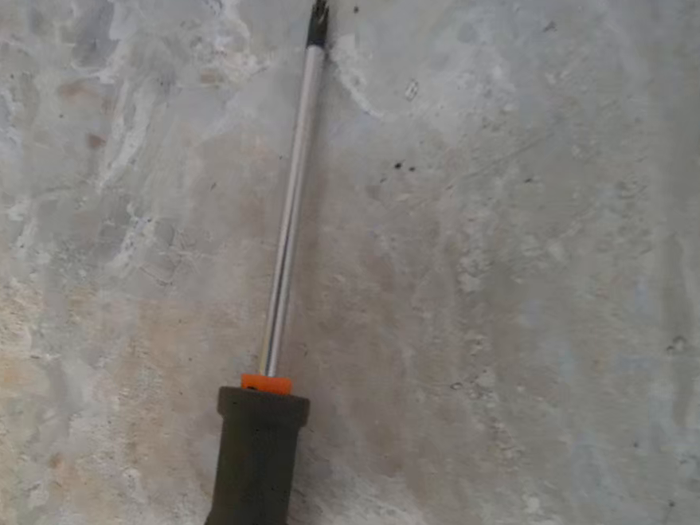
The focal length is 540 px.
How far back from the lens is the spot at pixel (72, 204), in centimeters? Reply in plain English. The range from the camera to the spot at pixel (72, 204) is 16.3 cm.
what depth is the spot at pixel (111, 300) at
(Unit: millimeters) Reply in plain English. The range from the camera to the spot at pixel (111, 300) is 157 mm.
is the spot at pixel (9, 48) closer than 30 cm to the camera yes
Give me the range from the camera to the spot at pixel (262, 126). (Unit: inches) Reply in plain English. The range from the camera to the spot at pixel (262, 126) is 6.4 in.
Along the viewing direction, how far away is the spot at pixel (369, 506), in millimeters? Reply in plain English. The spot at pixel (369, 506) is at a depth of 142 mm.
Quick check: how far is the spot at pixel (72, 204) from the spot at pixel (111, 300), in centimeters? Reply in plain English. Straight-line distance, the spot at pixel (72, 204) to the spot at pixel (111, 300): 3.1 cm.
